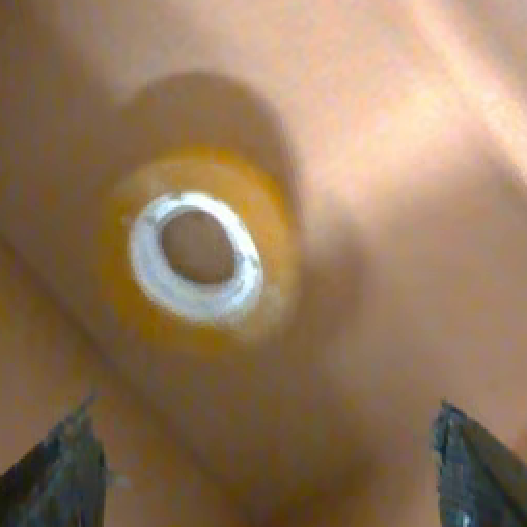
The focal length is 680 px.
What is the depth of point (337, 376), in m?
0.204
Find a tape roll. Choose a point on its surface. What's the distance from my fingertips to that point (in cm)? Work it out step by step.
Where the fingertips would meet: at (272, 450), depth ≈ 9.5 cm
Tape roll: at (200, 308), depth ≈ 20.0 cm
Ahead = object depth - fingertip depth = 20.0 - 9.5 = 10.5 cm
Right of the fingertips ≈ -2.2 cm
Down from the fingertips ≈ -0.4 cm
Total distance = √(ahead² + right² + down²) = √(10.5² + (-2.2)² + (-0.4)²) = 10.7 cm
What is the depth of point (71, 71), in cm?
18.6
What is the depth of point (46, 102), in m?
0.188
